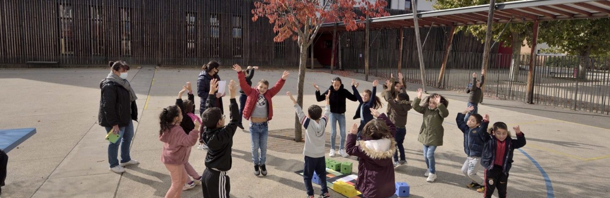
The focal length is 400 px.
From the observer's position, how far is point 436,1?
25828 millimetres

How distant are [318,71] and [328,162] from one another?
66.7ft

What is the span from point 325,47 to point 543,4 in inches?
786

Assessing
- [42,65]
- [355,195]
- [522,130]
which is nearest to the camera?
[355,195]

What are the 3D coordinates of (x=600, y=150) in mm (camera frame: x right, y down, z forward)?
(5958, 1030, 8000)

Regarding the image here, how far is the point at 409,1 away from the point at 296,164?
38.1 meters

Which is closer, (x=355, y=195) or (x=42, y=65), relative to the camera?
(x=355, y=195)

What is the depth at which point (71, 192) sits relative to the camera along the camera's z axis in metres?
5.03

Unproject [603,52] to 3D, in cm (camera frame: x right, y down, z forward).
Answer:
(1791, -279, 2383)

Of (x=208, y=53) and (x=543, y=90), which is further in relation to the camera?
(x=208, y=53)

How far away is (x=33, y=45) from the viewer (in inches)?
899

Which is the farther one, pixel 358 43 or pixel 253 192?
pixel 358 43

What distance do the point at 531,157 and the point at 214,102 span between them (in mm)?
5891

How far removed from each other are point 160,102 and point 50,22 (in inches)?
616

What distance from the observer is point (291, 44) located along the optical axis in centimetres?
2819

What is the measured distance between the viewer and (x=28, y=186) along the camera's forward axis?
5.20 m

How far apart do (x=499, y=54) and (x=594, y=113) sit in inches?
203

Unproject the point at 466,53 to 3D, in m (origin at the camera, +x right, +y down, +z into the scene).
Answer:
(8.08, -2.26, 19.80)

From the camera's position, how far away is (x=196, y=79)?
19.2 m

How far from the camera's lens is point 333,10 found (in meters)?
7.99

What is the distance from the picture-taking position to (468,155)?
5.46 meters

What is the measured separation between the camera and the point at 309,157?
4777 millimetres

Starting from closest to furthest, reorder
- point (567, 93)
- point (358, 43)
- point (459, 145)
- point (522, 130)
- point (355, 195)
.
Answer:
point (355, 195)
point (459, 145)
point (522, 130)
point (567, 93)
point (358, 43)
